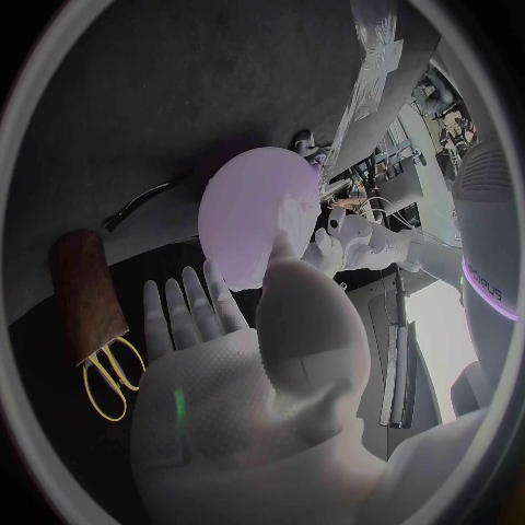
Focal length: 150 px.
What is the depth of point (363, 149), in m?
0.396
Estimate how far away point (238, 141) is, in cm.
16.5
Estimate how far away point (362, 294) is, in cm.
222.8
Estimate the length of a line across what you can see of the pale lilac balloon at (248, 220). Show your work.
Actual size ≈ 16.7 cm
Edges: (204, 253), (316, 170)
Apparent size = √((316 − 204)² + (253 − 170)²) = 139 px
